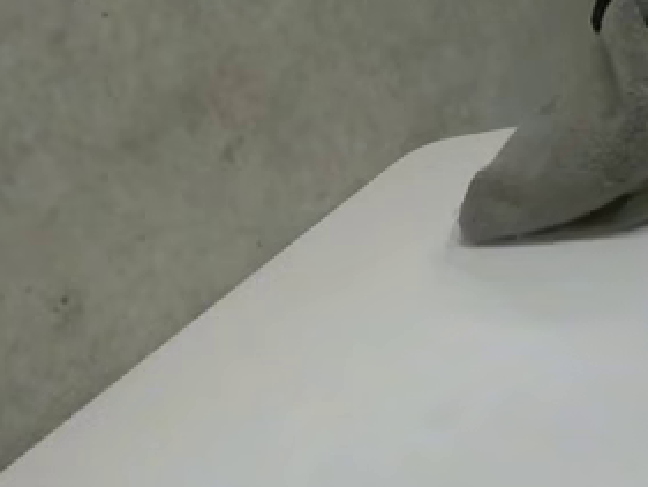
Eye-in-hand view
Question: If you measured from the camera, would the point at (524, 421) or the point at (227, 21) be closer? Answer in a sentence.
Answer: The point at (524, 421) sits closer.

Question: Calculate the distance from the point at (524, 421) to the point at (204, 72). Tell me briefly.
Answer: Approximately 49.2 centimeters.

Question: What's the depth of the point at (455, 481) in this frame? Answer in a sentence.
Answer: It's 42.8 centimeters away.

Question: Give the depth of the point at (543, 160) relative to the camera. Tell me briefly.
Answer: 61.7 centimeters or so.

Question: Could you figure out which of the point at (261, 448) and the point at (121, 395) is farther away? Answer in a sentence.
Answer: It would be the point at (121, 395).

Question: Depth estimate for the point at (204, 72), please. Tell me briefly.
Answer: Approximately 82.1 centimeters.

